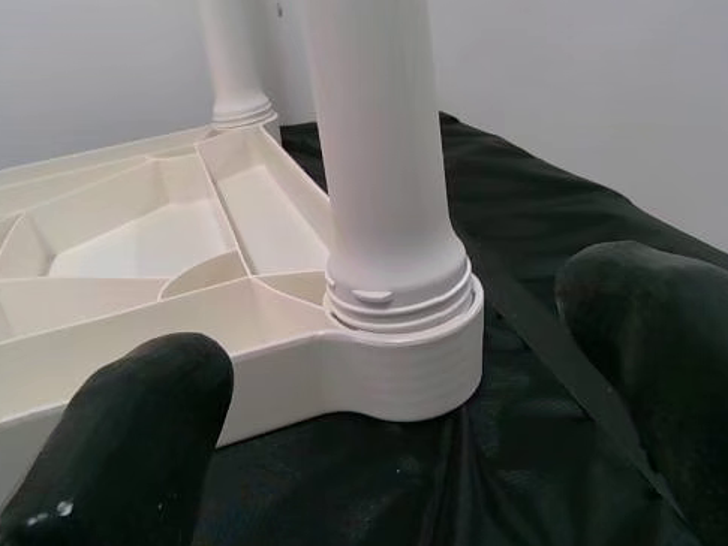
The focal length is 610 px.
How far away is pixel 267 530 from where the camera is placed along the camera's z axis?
0.556 ft

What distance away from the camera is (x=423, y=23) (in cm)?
15.7

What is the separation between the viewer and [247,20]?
0.458 meters

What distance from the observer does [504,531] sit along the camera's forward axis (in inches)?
6.31

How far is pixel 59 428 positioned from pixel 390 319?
125 mm

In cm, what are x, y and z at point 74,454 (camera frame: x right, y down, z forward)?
(-3.2, 2.0, 6.5)

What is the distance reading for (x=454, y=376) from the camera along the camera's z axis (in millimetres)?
194

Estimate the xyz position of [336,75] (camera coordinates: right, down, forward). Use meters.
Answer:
(-0.007, -0.052, 0.158)

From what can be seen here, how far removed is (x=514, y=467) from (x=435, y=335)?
0.147 feet

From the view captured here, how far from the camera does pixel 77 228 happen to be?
391 mm

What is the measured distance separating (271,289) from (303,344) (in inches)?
1.33

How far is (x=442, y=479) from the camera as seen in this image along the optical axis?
181 millimetres

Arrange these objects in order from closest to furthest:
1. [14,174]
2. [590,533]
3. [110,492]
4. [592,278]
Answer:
[110,492]
[592,278]
[590,533]
[14,174]

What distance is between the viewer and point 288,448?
20.0 cm

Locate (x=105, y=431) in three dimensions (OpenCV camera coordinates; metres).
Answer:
(-0.029, 0.018, 0.068)

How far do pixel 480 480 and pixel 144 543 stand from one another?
0.129 meters

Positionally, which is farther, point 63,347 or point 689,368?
point 63,347

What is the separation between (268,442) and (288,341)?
0.119 ft

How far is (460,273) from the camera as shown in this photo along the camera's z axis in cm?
19.1

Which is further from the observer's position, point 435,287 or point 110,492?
point 435,287

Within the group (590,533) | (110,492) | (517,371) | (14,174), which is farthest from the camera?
(14,174)

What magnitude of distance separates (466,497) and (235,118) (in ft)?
1.180

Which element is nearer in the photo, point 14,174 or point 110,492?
point 110,492
